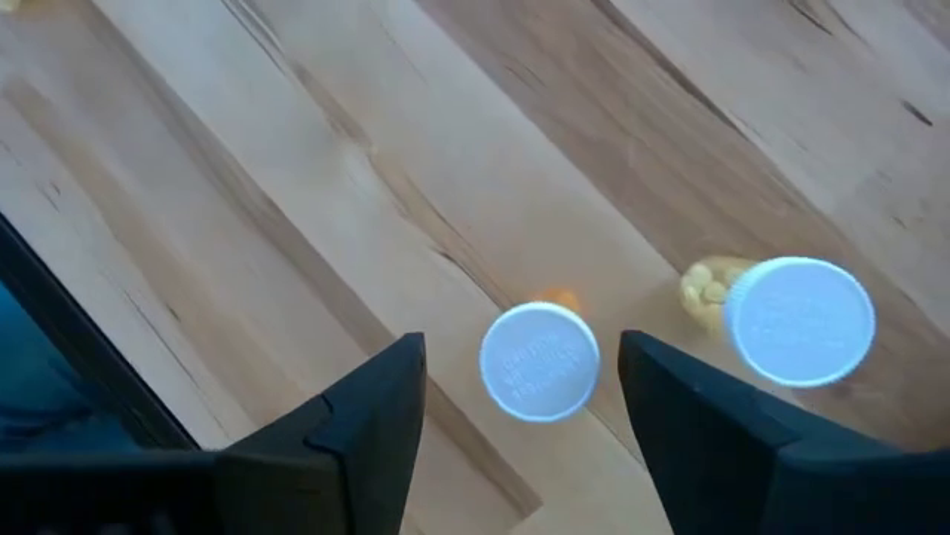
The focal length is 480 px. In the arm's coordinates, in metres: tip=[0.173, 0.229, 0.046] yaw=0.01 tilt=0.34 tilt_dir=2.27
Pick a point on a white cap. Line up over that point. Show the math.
White cap: pixel (539, 357)
Going straight down, the gripper lands at: (530, 350)
Offset right in the picture ≈ 0.002 m
Offset up in the picture ≈ -0.001 m
Picture right, in the arm's axes = (cos(yaw), sin(yaw)) = (cos(0.01), sin(0.01)) = (1.000, 0.010)
Picture up, in the arm's axes = (-sin(yaw), cos(yaw)) = (-0.010, 1.000)
Move = offset right × picture right + offset up × picture up = 0.002 × (1.000, 0.010) + (-0.001) × (-0.010, 1.000) = (0.002, -0.001) m
Target = tip + move = (0.173, 0.229) + (0.002, -0.001) = (0.175, 0.228) m
Distance to move = √(0.002² + (-0.001)²) = 0.002 m
Lined up before moving (within 0.02 m)? 0.002 < 0.02, so yes
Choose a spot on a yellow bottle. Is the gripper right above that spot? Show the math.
Yellow bottle: pixel (707, 281)
Going straight down, the gripper lands at: (530, 350)
Offset right in the picture ≈ 0.049 m
Offset up in the picture ≈ 0.011 m
Picture right, in the arm's axes = (cos(yaw), sin(yaw)) = (cos(0.01), sin(0.01)) = (1.000, 0.010)
Picture up, in the arm's axes = (-sin(yaw), cos(yaw)) = (-0.010, 1.000)
Move = offset right × picture right + offset up × picture up = 0.049 × (1.000, 0.010) + 0.011 × (-0.010, 1.000) = (0.049, 0.011) m
Target = tip + move = (0.173, 0.229) + (0.049, 0.011) = (0.222, 0.240) m
Distance to move = √(0.049² + 0.011²) = 0.050 m
Lined up (within 0.02 m)? 0.050 ≥ 0.02, so no
